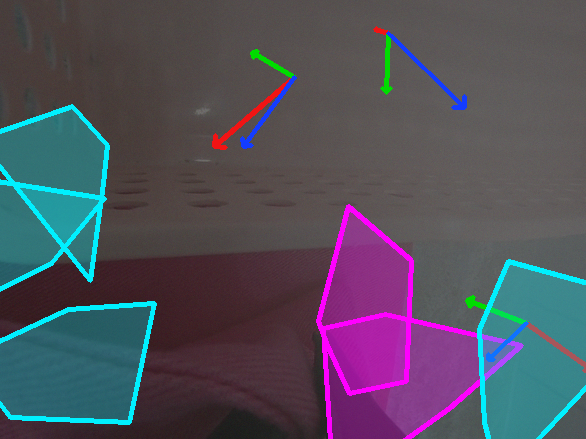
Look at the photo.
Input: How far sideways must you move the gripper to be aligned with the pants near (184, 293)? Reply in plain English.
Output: It comes to 4.6 centimetres left.
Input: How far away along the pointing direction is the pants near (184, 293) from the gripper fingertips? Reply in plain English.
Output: Looks like 4.4 centimetres.
